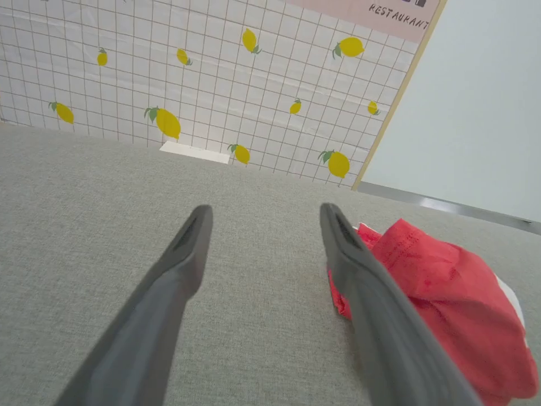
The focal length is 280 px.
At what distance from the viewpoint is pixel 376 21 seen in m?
0.731

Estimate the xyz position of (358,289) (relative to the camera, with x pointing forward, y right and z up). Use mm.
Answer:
(78, 24, -24)

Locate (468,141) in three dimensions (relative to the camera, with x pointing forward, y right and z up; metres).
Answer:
(1.109, 0.780, 0.243)

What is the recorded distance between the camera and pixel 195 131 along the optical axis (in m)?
0.889

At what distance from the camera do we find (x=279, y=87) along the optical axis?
0.818m

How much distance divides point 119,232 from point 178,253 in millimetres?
199

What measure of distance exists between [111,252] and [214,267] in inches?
3.52

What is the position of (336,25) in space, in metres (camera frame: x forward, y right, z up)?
(0.732, 0.176, 0.480)

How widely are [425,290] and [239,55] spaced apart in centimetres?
77.4

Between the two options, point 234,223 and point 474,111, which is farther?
point 474,111

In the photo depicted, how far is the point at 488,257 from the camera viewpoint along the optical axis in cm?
38.9

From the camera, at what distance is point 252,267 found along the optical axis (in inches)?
10.21

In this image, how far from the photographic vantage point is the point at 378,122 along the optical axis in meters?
0.879

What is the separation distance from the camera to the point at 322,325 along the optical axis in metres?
0.229

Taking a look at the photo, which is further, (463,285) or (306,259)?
(306,259)

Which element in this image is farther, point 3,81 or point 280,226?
point 3,81

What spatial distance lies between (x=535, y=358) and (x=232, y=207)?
333 millimetres

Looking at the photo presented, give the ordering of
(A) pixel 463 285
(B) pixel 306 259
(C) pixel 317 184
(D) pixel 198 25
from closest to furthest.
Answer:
(A) pixel 463 285 → (B) pixel 306 259 → (C) pixel 317 184 → (D) pixel 198 25

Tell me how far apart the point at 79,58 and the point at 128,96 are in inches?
6.51

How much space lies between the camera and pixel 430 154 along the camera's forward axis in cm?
114.0

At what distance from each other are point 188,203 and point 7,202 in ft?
0.573

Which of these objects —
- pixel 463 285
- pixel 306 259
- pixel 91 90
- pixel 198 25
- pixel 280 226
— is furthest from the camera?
pixel 91 90

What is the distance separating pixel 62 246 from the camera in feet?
0.741
